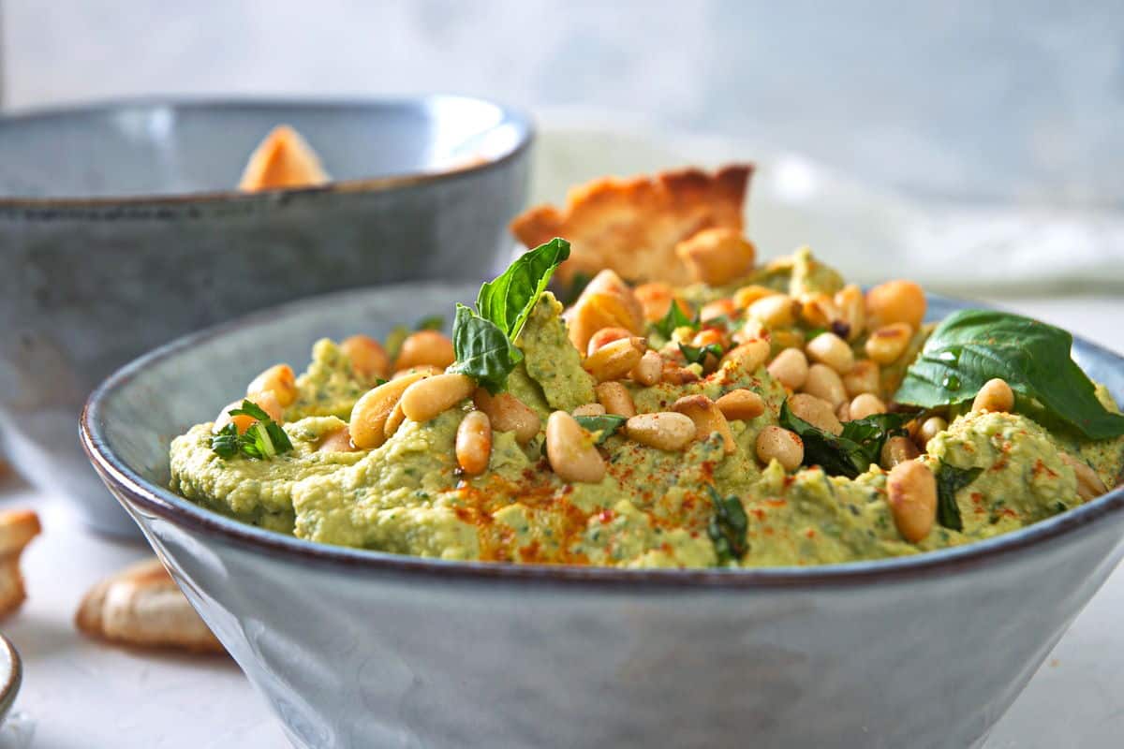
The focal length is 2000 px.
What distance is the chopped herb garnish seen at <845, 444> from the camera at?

roughly 27.8 centimetres

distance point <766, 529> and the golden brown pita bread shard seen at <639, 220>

roughly 12.6 centimetres

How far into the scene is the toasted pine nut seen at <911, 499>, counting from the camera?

roughly 25.3 centimetres

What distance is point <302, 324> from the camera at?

roughly 34.2 centimetres

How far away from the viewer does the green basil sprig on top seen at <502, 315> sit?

roughly 28.1 centimetres

